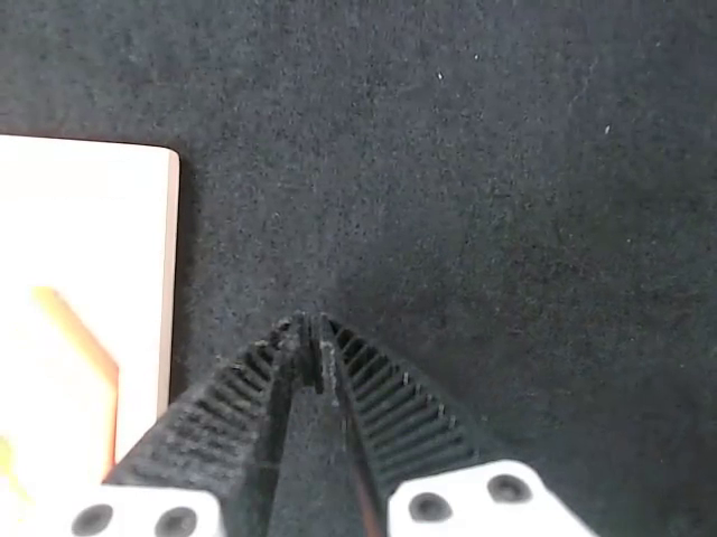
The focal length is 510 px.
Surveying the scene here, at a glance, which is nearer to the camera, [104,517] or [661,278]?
[104,517]

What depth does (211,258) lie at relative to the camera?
0.458ft

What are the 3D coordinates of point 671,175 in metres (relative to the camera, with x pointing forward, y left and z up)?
(0.142, -0.089, 0.024)

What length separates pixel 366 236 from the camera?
14.0 centimetres

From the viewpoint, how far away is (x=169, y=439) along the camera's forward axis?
0.289 feet

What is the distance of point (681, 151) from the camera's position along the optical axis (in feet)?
0.464

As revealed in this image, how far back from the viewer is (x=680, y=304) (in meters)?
0.143

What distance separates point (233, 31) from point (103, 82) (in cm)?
3.7

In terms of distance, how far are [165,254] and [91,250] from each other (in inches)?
0.79

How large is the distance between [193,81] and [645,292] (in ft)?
0.451

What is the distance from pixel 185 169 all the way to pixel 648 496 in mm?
159

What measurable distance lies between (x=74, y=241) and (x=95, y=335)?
2.6 centimetres

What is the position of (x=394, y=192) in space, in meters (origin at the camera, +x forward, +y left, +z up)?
(0.140, -0.012, 0.019)

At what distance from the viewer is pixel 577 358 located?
5.63 inches

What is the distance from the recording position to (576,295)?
0.142 metres

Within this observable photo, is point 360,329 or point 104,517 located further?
point 360,329

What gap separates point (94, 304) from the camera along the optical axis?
137mm

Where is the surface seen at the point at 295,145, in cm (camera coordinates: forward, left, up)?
(13.9, 1.5, 3.1)

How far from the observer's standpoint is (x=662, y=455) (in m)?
0.145

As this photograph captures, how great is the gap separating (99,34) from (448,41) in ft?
0.308

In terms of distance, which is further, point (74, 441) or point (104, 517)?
point (74, 441)
